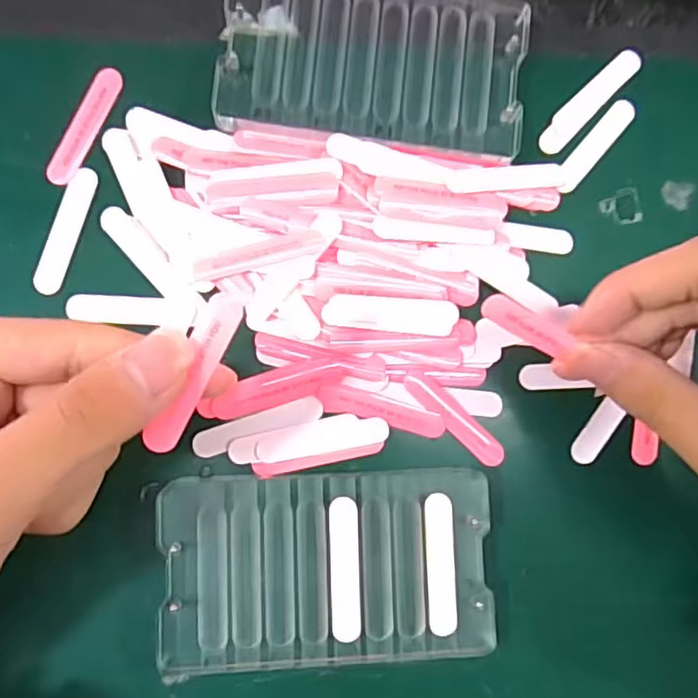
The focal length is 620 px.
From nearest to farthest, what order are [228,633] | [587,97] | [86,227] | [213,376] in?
[213,376], [228,633], [86,227], [587,97]

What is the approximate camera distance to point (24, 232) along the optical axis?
238mm

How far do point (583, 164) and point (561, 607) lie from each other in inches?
7.23

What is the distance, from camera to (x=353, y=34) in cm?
25.4

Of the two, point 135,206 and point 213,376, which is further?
point 135,206

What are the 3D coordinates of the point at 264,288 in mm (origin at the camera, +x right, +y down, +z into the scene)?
(-33, -23, 239)

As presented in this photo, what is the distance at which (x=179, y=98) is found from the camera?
0.250 metres

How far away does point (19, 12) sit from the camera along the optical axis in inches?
10.11

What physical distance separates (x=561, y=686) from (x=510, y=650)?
0.087 feet

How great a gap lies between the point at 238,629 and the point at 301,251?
0.141 meters

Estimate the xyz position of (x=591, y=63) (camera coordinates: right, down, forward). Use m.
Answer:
(0.106, -0.124, 0.274)

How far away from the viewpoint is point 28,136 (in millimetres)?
247

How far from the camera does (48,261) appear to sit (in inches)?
9.37

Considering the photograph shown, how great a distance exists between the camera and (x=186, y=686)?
0.724ft

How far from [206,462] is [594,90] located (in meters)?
0.226

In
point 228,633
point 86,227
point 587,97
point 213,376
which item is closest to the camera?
point 213,376

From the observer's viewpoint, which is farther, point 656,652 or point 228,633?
point 656,652

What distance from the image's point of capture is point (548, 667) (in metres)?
0.236

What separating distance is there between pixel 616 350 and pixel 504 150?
103mm

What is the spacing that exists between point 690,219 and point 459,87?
114 millimetres

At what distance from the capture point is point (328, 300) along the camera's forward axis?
0.784ft

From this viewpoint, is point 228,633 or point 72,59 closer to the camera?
point 228,633

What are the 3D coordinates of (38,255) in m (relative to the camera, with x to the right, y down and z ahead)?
(-0.119, -0.035, 0.238)
